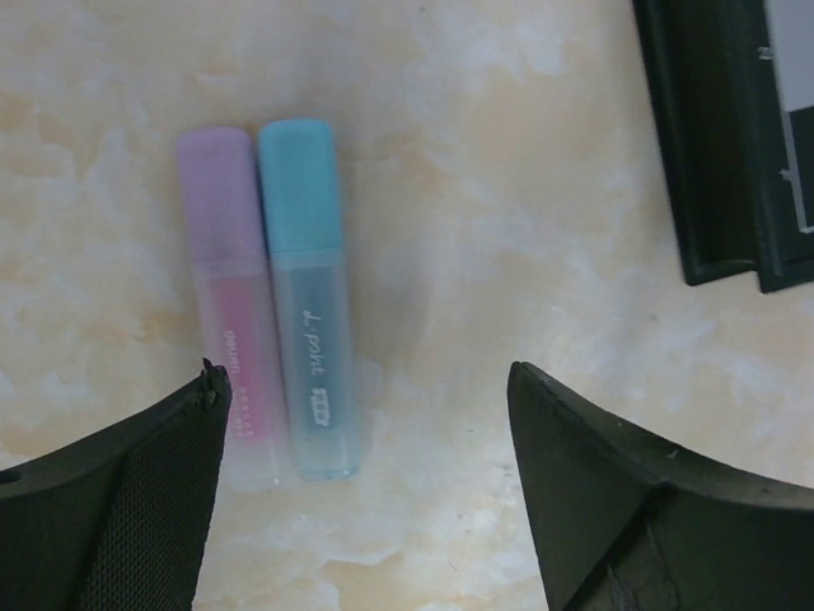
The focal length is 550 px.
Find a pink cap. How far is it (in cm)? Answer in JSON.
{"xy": [215, 158], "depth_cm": 16.9}
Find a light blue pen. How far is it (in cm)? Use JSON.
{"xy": [298, 158], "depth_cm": 16.8}
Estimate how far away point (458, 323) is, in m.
0.196
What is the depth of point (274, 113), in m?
0.184
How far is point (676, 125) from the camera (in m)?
0.188
